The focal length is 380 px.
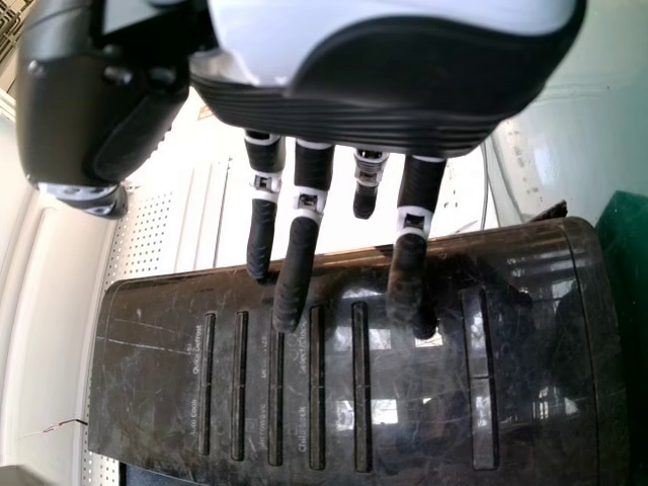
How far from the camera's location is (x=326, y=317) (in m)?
0.143

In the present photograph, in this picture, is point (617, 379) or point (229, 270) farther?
point (229, 270)

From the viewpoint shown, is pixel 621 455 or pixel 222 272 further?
pixel 222 272

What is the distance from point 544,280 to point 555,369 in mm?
30

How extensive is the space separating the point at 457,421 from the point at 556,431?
34mm

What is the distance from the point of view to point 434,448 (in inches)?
4.44

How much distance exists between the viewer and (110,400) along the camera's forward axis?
152 mm

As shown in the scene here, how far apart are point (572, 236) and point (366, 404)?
3.76 inches

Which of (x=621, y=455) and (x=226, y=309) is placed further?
(x=226, y=309)

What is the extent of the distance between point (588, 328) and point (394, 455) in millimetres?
79

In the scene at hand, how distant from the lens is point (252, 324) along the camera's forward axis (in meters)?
0.151

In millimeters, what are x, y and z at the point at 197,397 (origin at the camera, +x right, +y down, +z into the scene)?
(-65, 67, 143)

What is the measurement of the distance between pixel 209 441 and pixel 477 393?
0.106 metres

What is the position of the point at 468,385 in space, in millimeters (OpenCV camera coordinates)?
(39, 49, 117)

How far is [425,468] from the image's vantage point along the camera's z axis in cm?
11.1

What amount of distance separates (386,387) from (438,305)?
0.034m

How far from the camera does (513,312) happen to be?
122 mm

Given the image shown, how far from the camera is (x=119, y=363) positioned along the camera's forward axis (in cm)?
15.9

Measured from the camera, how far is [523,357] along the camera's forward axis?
11.6 cm

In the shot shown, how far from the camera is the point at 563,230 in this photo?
4.99 inches

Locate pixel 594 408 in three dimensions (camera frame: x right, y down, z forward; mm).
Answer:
(80, 57, 103)
